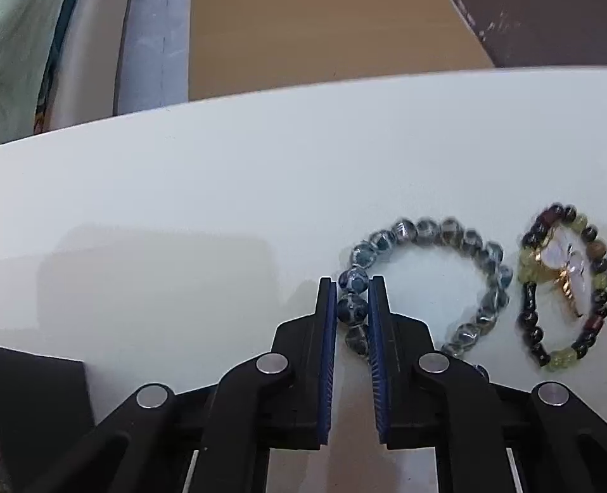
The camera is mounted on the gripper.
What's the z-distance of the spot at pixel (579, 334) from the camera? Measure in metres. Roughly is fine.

0.14

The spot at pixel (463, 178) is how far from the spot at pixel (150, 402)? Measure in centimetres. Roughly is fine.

14

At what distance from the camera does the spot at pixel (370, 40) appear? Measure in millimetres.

766

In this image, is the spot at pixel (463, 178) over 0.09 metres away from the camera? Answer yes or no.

yes

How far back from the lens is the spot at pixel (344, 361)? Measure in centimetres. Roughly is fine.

13

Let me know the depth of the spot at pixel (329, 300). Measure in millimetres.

113

